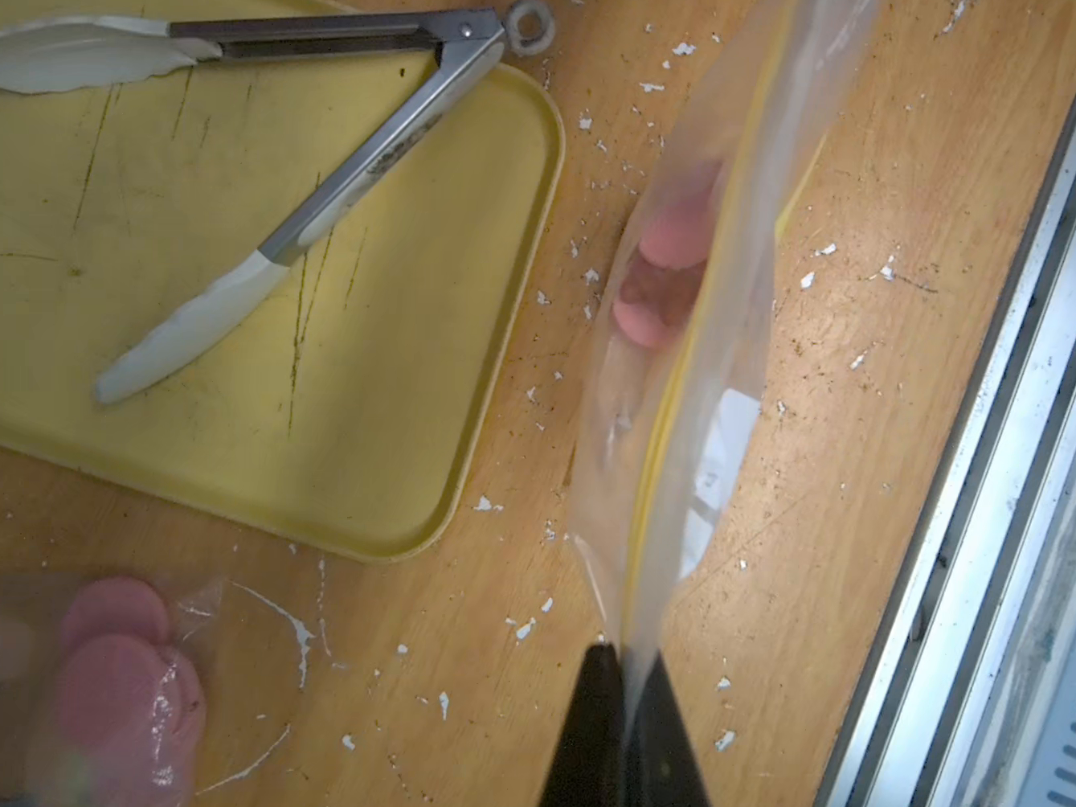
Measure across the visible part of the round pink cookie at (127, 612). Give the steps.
Physical size ≈ 4.5 cm
Edges: (62, 619), (165, 608)
Size in pixels = √((165 - 62)² + (619 - 608)²) = 104 px
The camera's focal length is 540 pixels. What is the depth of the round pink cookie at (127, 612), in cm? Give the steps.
Distance = focal length · physical size / size in pixels = 540 · 4.5 / 104 = 23.4 cm
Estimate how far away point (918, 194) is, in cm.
28.1
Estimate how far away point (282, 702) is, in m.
0.246
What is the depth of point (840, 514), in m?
0.272
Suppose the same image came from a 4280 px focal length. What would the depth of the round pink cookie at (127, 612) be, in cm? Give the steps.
Distance = focal length · physical size / size in pixels = 4280 · 4.5 / 104 = 185.2 cm
